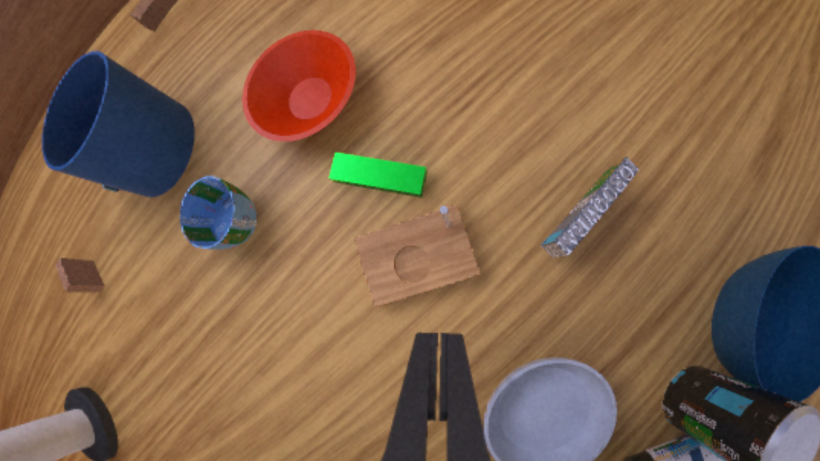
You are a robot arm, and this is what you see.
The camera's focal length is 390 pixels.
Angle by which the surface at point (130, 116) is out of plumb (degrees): 0°
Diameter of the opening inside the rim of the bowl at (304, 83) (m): 0.088 meters
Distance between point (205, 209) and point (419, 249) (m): 0.183 meters
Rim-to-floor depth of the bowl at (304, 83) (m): 0.030 meters
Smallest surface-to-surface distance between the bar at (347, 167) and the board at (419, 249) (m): 0.015 meters
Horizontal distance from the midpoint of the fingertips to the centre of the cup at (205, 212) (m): 0.192 meters
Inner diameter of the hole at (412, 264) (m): 0.026 meters
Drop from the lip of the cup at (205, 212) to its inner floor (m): 0.039 meters
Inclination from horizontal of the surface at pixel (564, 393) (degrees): 0°
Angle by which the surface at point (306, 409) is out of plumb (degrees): 90°
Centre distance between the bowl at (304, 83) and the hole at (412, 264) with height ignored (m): 0.163 meters
